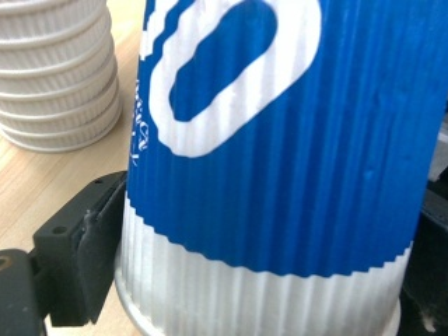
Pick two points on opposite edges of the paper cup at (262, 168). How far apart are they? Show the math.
True size ~ 5.6 cm
Endpoints: (129, 168), (427, 168)
Size in pixels = 427 - 129 = 298 px
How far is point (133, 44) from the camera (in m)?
0.244
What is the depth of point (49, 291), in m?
0.063
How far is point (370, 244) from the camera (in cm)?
5.3
